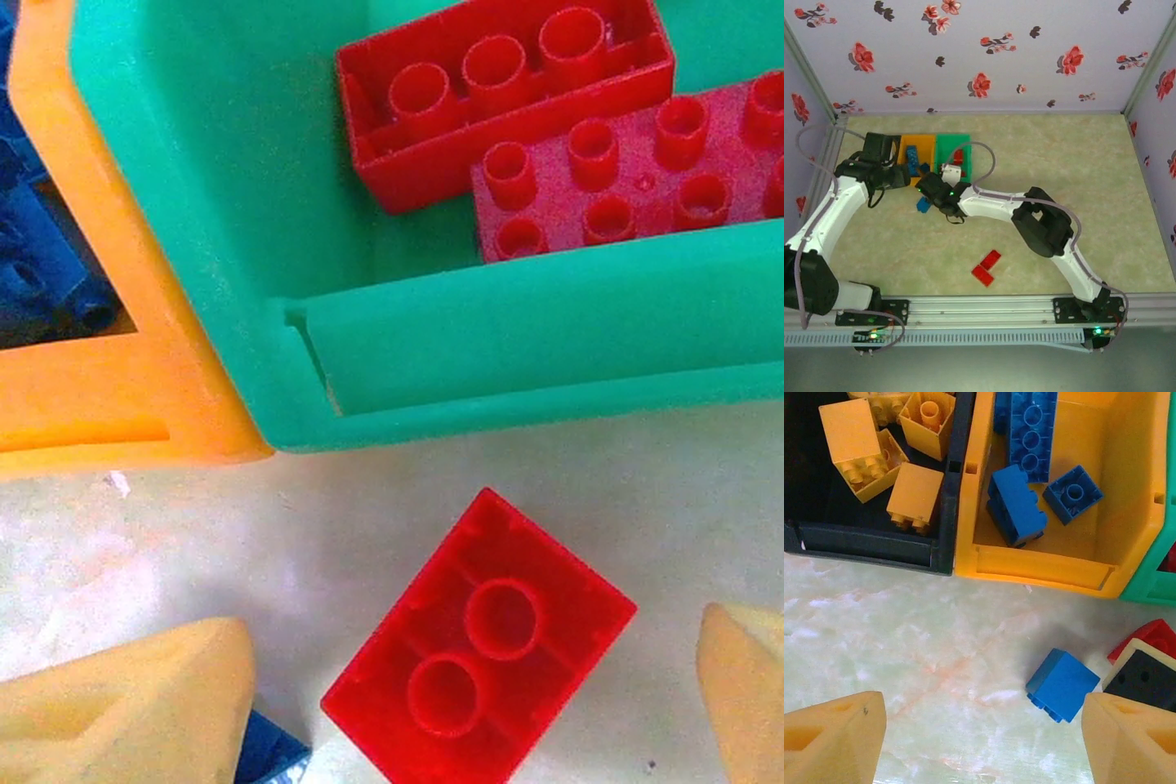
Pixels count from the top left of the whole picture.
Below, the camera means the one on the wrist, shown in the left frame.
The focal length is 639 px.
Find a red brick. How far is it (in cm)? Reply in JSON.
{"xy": [477, 642], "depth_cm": 10.6}
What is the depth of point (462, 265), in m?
0.142
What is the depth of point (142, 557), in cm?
15.1
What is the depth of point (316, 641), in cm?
13.6
